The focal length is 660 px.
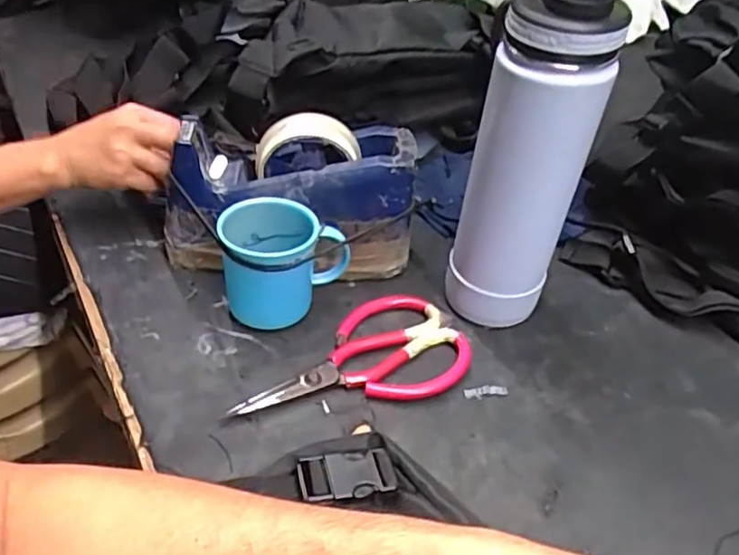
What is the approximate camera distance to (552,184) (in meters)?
0.464

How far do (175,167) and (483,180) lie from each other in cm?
23.5

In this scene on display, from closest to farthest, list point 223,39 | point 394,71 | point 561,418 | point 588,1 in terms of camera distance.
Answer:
1. point 588,1
2. point 561,418
3. point 394,71
4. point 223,39

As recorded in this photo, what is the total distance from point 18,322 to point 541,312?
23.14 inches

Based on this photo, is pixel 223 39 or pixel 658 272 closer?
pixel 658 272

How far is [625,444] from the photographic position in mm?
477

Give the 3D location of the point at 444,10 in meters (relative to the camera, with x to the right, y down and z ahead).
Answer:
(0.077, -0.283, 0.710)

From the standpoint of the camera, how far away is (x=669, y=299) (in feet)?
1.904

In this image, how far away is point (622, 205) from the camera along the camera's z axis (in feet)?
2.175

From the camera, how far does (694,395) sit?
50.9cm

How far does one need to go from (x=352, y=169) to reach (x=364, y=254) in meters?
0.075

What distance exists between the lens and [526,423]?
1.577 feet

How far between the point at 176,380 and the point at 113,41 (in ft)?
1.821

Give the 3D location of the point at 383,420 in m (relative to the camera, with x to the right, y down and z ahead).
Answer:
(0.009, 0.102, 0.469)

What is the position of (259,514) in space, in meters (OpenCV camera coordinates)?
(-0.055, 0.116, 0.317)

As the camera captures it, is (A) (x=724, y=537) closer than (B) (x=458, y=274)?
Yes

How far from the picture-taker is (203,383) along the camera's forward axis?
18.74 inches

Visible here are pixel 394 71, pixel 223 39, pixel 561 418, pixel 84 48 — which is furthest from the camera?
pixel 84 48

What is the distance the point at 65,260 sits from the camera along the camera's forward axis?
55.6cm

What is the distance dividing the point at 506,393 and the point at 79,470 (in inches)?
11.94

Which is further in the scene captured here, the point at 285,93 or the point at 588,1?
the point at 285,93

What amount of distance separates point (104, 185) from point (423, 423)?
13.05 inches

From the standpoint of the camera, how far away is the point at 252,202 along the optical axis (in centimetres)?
51.1
